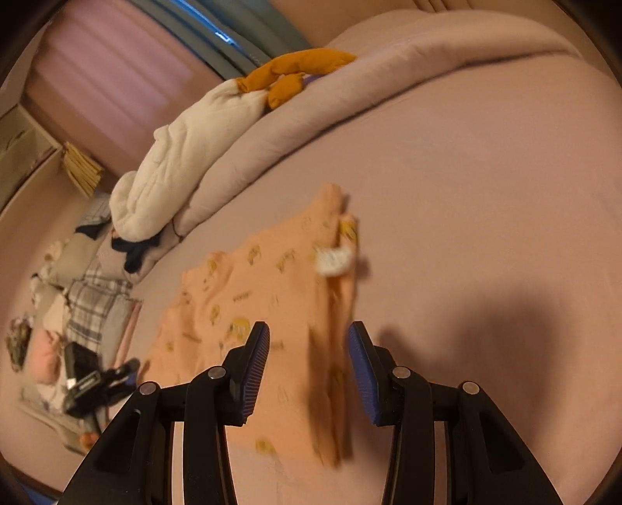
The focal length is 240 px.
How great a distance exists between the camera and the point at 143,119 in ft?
2.60

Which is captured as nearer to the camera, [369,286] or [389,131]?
[369,286]

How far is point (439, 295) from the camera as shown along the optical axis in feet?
0.45

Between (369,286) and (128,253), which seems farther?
(128,253)

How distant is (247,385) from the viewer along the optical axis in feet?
0.24

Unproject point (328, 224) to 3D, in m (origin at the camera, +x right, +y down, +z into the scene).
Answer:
(0.015, -0.037, 0.199)

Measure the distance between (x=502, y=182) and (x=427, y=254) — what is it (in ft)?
0.29

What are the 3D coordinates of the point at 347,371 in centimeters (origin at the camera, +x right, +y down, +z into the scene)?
(2.3, 6.2, 14.0)

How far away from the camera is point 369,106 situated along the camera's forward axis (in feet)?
1.05

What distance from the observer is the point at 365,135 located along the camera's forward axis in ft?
0.94

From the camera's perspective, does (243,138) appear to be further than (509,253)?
Yes

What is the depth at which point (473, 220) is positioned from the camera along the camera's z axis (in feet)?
0.47

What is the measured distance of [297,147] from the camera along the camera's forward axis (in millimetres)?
375

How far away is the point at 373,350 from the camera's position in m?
0.09

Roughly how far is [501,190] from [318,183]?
20.9cm

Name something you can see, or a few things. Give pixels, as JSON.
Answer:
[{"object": "white label", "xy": [334, 261]}]

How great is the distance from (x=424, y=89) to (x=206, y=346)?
449 millimetres

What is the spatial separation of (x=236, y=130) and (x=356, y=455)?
53.6cm
